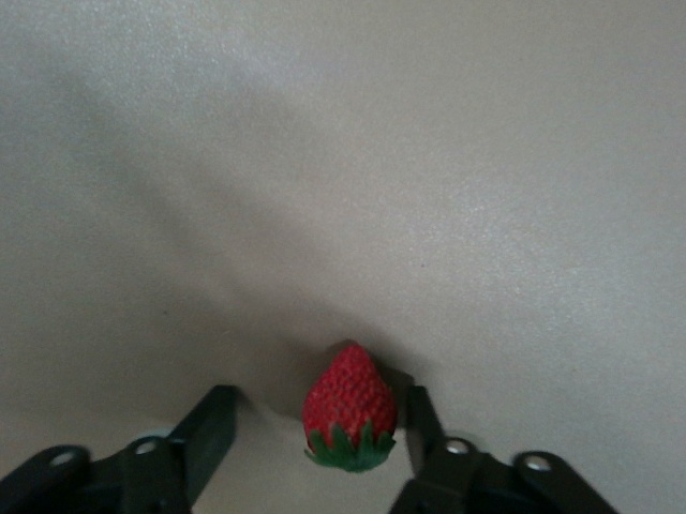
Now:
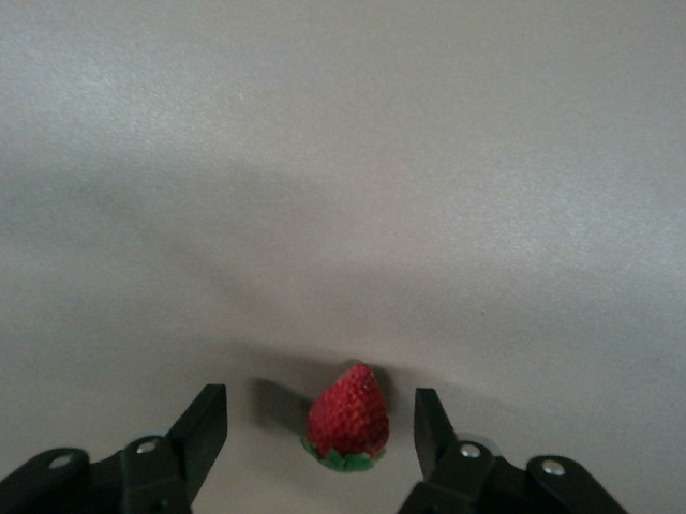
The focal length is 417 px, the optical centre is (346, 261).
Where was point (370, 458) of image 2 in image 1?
moved
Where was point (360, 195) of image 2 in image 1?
[338, 82]
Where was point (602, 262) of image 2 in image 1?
[561, 252]
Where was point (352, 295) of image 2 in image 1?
[290, 192]
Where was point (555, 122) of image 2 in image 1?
[569, 84]
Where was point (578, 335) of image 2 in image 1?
[511, 320]
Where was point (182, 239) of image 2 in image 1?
[110, 53]
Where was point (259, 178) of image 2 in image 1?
[229, 16]
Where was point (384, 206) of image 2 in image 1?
[360, 104]
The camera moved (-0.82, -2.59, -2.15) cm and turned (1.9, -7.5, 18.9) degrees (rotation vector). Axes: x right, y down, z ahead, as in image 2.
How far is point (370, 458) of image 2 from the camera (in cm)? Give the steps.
Match in image 1: it moved, so can't triangulate
Depth ≈ 14.2 cm
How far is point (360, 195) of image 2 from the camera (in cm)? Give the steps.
Match in image 1: (338, 82)
Lens distortion: small
Corrected for the turn = (338, 82) rotated by (-1.9, 7.5, -18.9) degrees = (337, 102)
Parallax in y = 102 - 195 = -93 px
Pixels from centre = 102 - 261 = -159 px
Depth = (focal length · move down - pixels from centre · move ahead) / parallax = (417 · (-2.59) - (-159) · (-2.15)) / (-93) = (-1080.03 - 341.85) / (-93) = -1421.88 / (-93) = 15.3 cm
